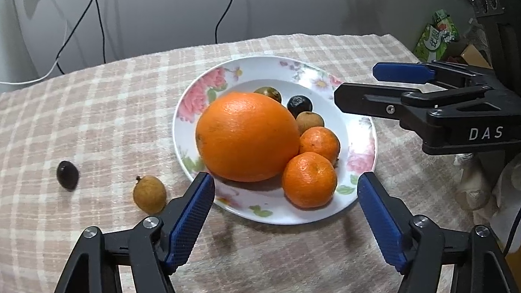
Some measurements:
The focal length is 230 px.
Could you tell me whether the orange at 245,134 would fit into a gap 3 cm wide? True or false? False.
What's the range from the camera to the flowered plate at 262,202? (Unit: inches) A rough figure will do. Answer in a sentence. From the viewpoint of this photo, the flowered plate at 262,202 is 6 in away.
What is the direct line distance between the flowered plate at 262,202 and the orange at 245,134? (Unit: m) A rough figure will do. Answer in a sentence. The real-world distance between the flowered plate at 262,202 and the orange at 245,134 is approximately 0.05 m.
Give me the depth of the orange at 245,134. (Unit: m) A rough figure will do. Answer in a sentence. The range from the camera to the orange at 245,134 is 0.14 m.
